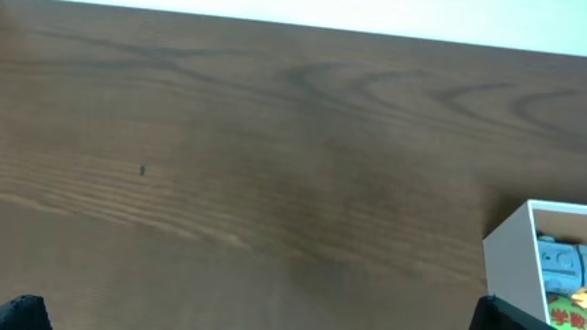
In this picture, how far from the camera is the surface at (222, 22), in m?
0.66
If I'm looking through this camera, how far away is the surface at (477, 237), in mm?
502
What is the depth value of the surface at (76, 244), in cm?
48
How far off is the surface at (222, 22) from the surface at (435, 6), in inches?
12
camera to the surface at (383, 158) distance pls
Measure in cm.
55
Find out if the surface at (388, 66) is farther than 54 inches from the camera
no
